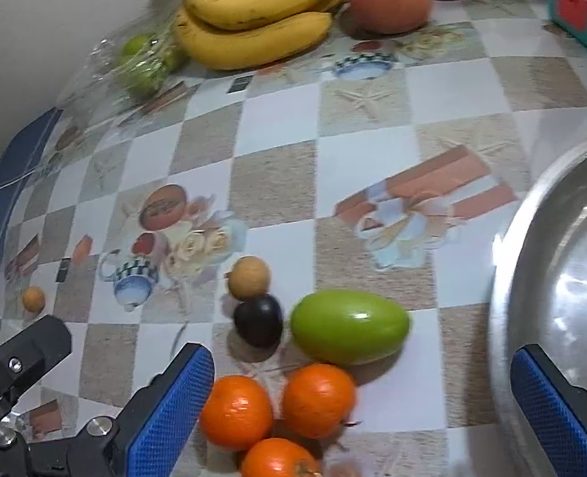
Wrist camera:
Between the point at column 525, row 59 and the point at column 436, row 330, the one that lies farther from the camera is the point at column 525, row 59.
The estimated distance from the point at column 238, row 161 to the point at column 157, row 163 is 9.3 cm.
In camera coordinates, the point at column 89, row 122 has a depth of 44.2 cm.
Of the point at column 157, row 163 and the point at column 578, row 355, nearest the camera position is the point at column 578, row 355.
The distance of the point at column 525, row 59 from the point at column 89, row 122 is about 50.4 cm.
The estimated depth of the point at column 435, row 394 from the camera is 16.2 cm.
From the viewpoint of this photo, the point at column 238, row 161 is 27.9 cm away.
